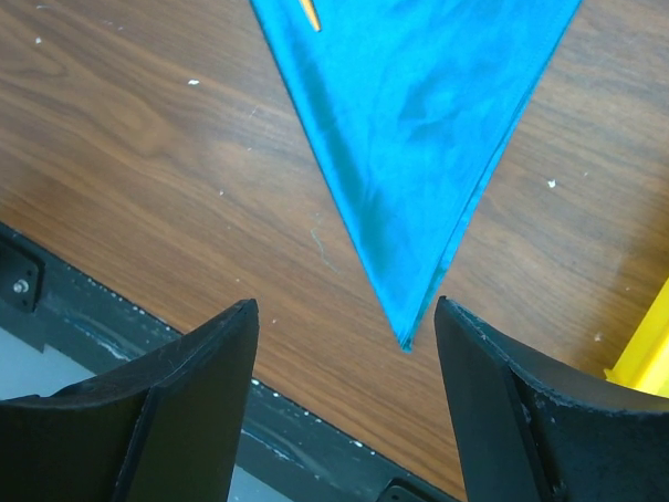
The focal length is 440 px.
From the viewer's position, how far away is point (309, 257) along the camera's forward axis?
14.23 inches

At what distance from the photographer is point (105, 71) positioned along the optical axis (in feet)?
1.196

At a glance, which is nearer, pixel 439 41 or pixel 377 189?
pixel 439 41

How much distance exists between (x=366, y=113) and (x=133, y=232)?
248 millimetres

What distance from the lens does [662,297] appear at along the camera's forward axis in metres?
0.265

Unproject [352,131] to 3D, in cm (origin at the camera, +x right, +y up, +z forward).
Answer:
(1.3, 8.7, 31.5)

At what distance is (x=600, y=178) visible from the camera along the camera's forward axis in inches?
10.85

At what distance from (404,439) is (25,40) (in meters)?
0.482

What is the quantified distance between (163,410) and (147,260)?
0.373m

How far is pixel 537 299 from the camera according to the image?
313mm

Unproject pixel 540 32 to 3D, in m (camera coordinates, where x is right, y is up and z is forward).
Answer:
(0.126, 0.134, 0.260)

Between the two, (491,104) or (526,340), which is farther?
(526,340)

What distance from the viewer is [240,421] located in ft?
0.416

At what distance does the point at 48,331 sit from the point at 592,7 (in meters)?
0.572

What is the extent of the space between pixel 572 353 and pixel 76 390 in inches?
13.18

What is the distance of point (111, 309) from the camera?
1.473 feet

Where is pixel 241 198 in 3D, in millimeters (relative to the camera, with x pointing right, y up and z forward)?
(-77, 44, 364)

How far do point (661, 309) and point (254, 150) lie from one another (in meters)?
0.303

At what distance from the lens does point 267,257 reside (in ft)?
1.227

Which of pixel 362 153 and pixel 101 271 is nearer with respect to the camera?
pixel 362 153

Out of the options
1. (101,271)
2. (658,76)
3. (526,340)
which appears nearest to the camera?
(658,76)

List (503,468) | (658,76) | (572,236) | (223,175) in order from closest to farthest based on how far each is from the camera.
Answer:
(503,468), (658,76), (572,236), (223,175)

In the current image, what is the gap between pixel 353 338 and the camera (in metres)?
0.375
